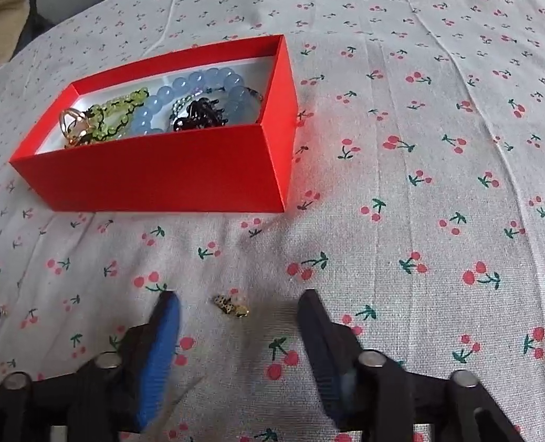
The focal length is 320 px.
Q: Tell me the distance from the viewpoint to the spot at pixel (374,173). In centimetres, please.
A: 16.0 cm.
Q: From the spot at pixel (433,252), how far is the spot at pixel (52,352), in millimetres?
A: 198 mm.
